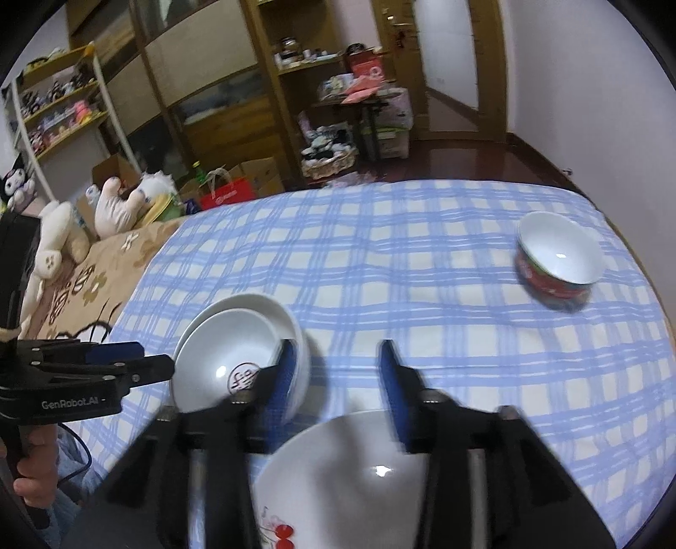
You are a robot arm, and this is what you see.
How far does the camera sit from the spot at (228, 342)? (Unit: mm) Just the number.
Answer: 234
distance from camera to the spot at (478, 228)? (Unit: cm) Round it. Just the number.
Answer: 30
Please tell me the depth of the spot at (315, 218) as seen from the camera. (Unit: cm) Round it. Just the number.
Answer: 39
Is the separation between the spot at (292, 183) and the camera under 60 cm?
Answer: No
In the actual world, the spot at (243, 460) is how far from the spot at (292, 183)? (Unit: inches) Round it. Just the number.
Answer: 58
